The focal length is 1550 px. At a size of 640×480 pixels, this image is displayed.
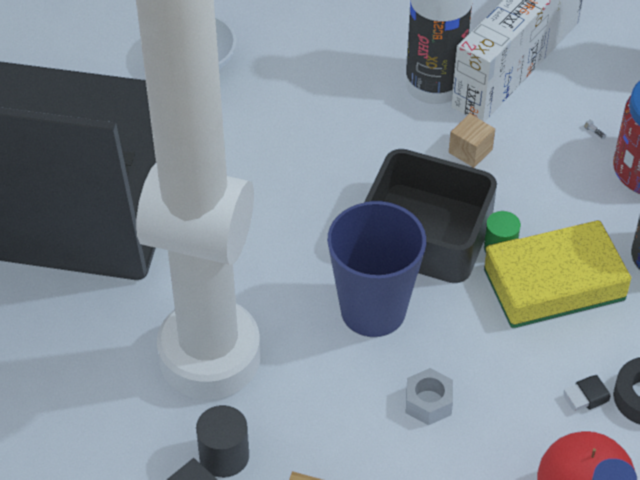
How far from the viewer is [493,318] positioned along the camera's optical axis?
136.5 cm

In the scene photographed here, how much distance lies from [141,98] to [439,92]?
0.291m

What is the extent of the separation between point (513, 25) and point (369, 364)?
37.0cm

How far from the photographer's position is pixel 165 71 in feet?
3.384

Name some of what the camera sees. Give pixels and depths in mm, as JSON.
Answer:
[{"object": "tray", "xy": [440, 208], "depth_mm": 1441}, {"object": "plug", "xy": [587, 393], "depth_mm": 1300}]

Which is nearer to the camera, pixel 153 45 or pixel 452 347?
pixel 153 45

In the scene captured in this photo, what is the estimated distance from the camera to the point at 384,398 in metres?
1.312

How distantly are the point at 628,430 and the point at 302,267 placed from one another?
322 mm

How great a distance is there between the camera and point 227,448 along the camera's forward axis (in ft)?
4.035

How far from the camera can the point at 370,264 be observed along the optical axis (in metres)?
1.365

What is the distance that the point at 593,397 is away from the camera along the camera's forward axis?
4.256 ft

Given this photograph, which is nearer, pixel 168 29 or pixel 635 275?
pixel 168 29

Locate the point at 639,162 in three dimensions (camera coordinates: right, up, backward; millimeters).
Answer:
(292, 71, -1419)

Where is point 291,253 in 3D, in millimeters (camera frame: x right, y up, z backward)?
(-26, -12, -1411)

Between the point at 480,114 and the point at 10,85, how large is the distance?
461 mm

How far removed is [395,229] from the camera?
1.330 meters

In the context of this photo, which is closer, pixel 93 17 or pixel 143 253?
pixel 143 253

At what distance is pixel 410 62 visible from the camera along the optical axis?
1.507 m
